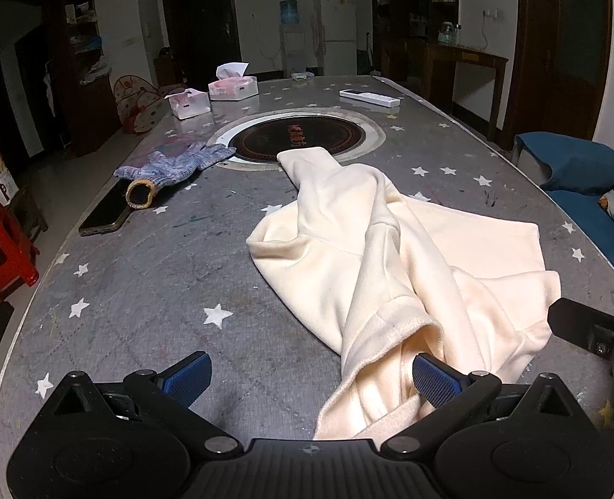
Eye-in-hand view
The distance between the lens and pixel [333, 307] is 211 millimeters.
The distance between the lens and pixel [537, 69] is 1550 millimeters.
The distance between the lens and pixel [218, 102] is 777 millimeters.
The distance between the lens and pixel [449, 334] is 171 millimeters.
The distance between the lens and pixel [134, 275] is 275 millimeters.
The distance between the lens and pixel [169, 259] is 288 millimeters.
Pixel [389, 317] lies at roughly 170 millimeters from the camera.
